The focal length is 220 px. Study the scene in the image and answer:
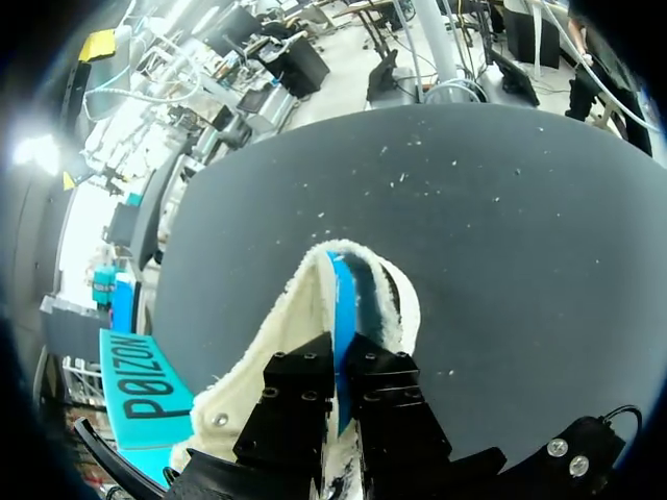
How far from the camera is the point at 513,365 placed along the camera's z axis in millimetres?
93

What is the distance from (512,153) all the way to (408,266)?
0.419ft

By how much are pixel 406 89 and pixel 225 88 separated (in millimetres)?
1637

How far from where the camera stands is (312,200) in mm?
201

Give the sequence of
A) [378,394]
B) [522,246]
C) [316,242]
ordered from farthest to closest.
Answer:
[316,242] → [522,246] → [378,394]

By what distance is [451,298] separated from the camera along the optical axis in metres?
0.125

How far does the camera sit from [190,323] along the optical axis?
269 millimetres

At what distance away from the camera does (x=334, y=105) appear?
1.447 metres

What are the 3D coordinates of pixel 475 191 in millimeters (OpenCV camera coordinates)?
(94, -48, 132)

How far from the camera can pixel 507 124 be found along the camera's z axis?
0.409 ft

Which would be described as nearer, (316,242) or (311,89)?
(316,242)

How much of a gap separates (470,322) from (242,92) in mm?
2278

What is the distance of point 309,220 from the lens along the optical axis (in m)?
0.196

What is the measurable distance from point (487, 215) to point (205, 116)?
3682 mm

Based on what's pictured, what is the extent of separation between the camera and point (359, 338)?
0.105 metres

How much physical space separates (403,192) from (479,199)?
58 mm

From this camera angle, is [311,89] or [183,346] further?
[311,89]

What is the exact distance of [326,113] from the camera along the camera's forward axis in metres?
1.456

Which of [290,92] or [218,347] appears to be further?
[290,92]

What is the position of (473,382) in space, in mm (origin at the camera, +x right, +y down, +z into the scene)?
(81, 78, 103)

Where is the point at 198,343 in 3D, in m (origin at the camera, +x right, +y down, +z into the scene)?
(-0.205, 0.121, 0.246)

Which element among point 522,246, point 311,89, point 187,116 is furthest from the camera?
point 187,116

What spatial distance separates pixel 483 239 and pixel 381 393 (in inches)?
4.40
